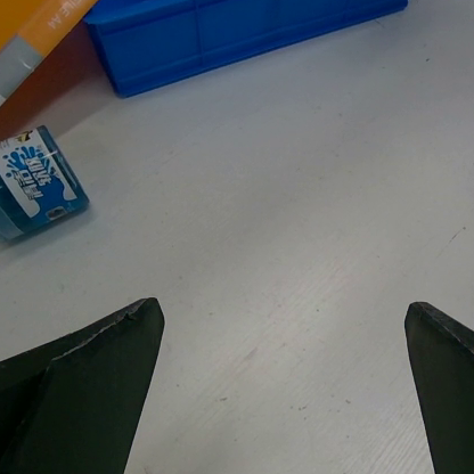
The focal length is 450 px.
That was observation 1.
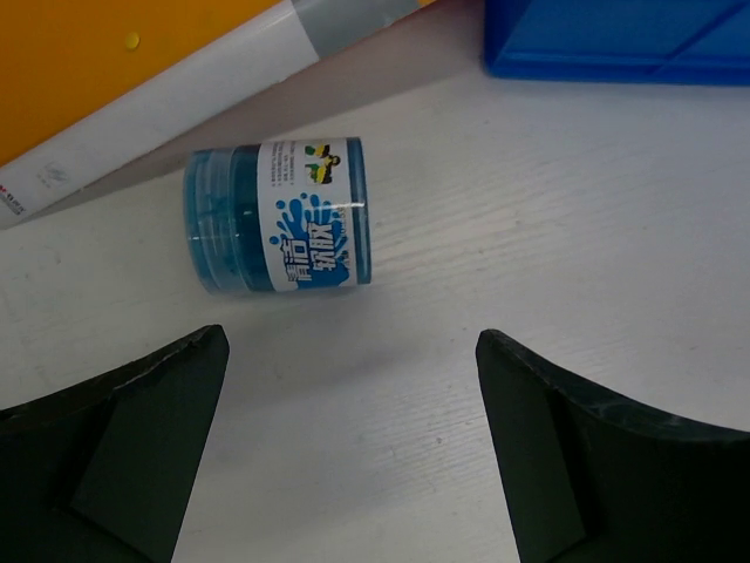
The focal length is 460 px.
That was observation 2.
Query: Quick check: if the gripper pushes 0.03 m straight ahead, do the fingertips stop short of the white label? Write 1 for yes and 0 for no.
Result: 1
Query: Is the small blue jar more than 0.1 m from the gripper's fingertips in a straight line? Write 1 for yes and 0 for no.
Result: 0
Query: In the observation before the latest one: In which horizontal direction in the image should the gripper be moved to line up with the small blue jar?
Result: Left
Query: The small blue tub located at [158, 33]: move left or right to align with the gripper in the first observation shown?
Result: Right
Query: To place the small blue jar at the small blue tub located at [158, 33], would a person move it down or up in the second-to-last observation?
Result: Up
